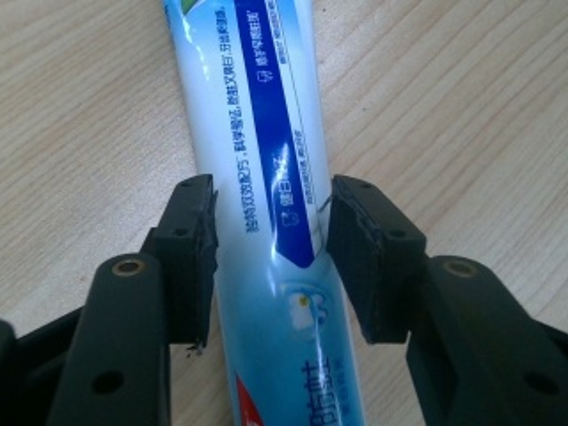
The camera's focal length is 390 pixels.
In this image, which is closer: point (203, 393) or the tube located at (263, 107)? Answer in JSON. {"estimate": "tube located at (263, 107)"}
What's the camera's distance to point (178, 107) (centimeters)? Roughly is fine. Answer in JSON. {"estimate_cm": 14}
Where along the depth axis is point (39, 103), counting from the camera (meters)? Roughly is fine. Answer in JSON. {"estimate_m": 0.13}
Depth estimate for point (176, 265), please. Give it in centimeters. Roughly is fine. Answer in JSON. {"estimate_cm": 8}
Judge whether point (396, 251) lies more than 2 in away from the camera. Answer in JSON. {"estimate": true}
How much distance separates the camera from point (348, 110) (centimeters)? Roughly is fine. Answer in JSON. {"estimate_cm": 15}
